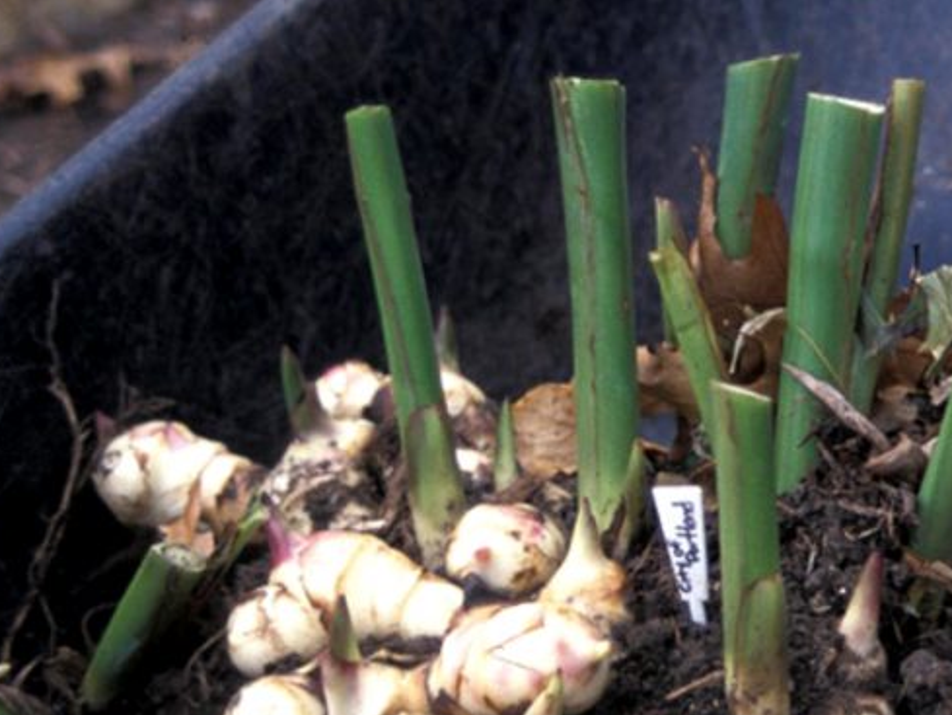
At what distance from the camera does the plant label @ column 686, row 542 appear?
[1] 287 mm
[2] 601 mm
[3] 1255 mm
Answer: 3
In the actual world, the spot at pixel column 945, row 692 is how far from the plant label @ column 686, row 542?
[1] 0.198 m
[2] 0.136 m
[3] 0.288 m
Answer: 2
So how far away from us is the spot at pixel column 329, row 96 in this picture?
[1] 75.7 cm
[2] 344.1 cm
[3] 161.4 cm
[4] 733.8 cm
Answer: 3
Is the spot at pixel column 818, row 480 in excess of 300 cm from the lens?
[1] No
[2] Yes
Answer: 1
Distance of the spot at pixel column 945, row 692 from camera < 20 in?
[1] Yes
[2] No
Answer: 2
